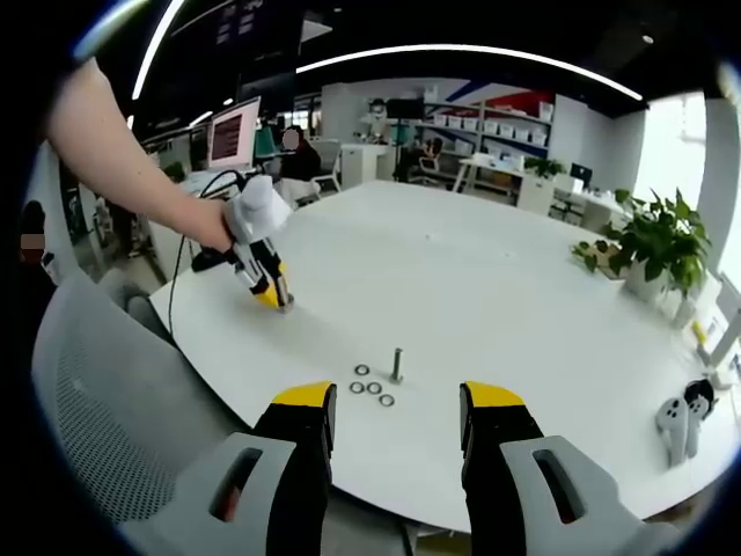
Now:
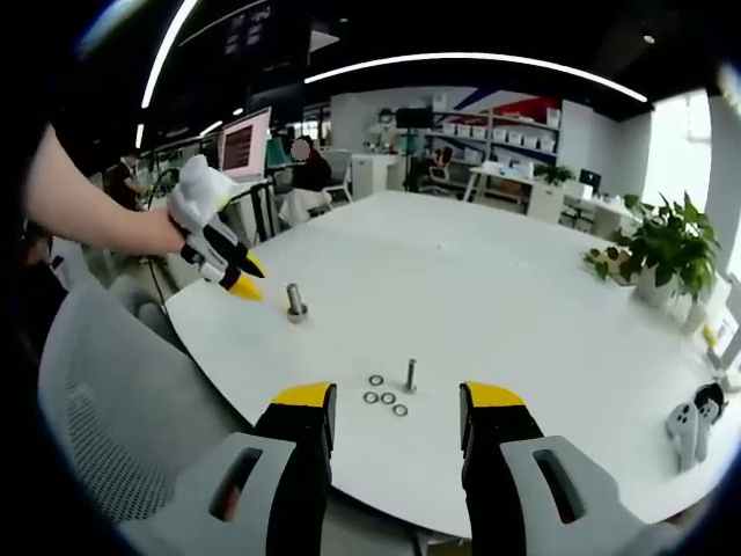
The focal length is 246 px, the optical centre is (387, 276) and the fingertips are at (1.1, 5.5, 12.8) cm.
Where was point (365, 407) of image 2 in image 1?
[351, 397]
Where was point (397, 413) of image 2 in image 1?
[383, 403]
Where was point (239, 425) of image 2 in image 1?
[230, 420]
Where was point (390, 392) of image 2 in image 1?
[376, 381]
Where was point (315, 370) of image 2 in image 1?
[304, 362]
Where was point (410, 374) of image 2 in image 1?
[396, 364]
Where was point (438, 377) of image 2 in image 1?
[425, 367]
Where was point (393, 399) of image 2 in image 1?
[379, 388]
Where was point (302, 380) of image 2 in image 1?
[296, 376]
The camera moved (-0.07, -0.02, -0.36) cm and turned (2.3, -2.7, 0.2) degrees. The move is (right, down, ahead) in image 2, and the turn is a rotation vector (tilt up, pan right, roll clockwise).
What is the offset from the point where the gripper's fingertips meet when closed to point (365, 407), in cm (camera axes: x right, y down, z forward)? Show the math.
Same point in image 1: (351, 397)
Lens distortion: small
With the camera's turn undone = (351, 397) rotated by (-2.3, 2.7, -0.2) degrees = (363, 409)
Parallax in x = 363 - 365 = -2 px, too small to triangulate
Depth by eye ≈ 26.8 cm
Right of the camera ≈ -2.8 cm
Down from the camera ≈ 15.9 cm
Offset = (right, down, depth) - fingertips = (-2.8, 15.9, 26.8) - (1.1, 5.5, 12.8) = (-3.9, 10.4, 14.0) cm
If I closed now, would that point be between the fingertips? no
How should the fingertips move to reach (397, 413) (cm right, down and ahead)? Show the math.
Same point in image 1: (383, 403)
Lens distortion: too large to triangulate
Depth by eye ≈ 26.1 cm
Right of the camera ≈ 1.1 cm
Down from the camera ≈ 16.3 cm
Offset = (right, down, depth) - fingertips = (1.1, 16.3, 26.1) - (1.1, 5.5, 12.8) = (0.0, 10.8, 13.3) cm
If I closed now, would that point be between the fingertips? no
